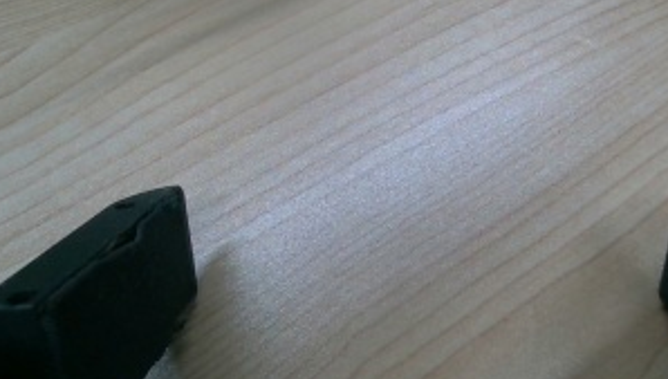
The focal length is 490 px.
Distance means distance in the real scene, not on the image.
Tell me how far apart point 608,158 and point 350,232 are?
61mm

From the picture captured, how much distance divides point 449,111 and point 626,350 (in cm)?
6.3

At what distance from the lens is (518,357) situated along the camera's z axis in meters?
0.09

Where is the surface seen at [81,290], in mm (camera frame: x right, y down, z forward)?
(-31, 12, 63)

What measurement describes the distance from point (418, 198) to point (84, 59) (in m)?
0.09

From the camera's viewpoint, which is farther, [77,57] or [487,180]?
[77,57]

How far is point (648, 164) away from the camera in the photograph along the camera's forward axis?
4.10 inches

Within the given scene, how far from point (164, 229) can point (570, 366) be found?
0.08 m

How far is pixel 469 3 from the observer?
0.421 feet

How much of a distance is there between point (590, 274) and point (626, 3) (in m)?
0.08

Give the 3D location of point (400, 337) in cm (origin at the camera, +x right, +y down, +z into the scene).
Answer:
(1.3, 2.8, 9.4)

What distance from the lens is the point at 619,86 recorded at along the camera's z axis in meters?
0.11

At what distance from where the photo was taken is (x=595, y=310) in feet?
0.30

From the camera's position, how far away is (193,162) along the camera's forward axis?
0.11m

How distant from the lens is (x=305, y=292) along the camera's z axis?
99mm

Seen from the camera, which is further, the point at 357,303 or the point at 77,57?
the point at 77,57

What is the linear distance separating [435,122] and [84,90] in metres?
0.09

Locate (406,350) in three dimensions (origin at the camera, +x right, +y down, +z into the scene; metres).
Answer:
(0.014, 0.031, 0.092)

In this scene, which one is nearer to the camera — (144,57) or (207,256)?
(207,256)

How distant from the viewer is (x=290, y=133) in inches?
4.53

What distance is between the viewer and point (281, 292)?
3.91 inches
